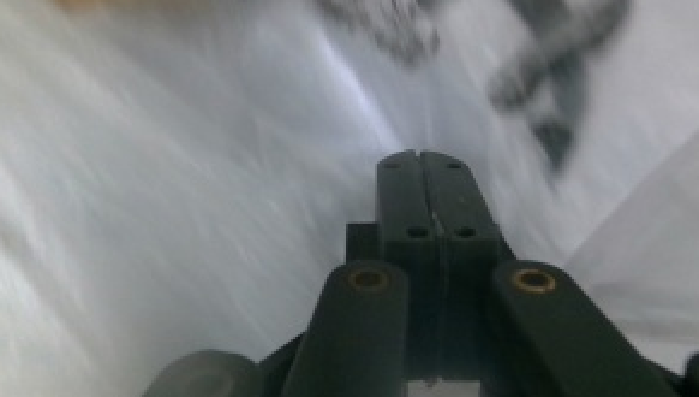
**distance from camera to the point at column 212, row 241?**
4.6 inches

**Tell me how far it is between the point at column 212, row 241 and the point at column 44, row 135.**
2.0 inches

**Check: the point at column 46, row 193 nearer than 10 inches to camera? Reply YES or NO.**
YES

